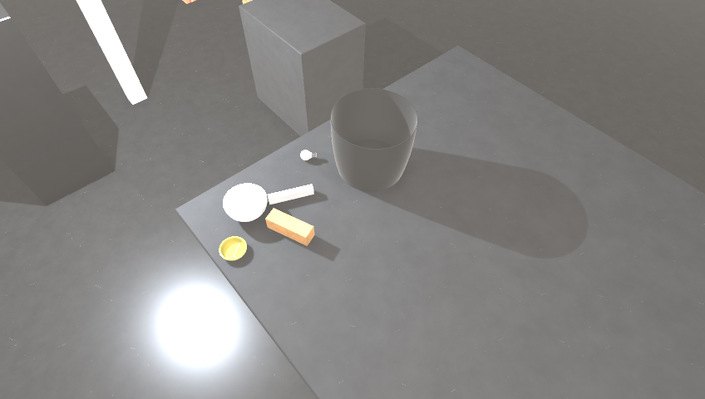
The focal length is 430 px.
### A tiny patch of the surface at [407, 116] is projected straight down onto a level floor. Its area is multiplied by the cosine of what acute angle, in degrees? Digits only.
89

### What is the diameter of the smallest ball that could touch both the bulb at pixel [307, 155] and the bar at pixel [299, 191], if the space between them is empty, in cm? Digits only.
9.7

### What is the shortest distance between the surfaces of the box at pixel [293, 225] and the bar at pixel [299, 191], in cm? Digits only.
4.2

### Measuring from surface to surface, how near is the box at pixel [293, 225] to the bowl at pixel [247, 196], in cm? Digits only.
1.9

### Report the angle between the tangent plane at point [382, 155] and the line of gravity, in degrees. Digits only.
1

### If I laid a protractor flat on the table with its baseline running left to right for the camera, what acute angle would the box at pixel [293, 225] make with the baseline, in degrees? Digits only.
27

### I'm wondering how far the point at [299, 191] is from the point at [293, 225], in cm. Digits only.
11.6

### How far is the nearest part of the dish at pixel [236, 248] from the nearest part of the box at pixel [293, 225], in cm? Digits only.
6.5

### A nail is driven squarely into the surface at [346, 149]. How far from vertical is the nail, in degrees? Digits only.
89

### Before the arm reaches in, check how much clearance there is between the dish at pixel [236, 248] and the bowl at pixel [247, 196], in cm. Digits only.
3.7

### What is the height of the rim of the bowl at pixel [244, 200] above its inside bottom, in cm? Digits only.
4.2

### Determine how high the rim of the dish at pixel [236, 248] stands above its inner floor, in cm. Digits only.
1.0

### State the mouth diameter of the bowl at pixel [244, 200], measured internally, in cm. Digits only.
10.4

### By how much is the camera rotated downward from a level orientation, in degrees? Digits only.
54

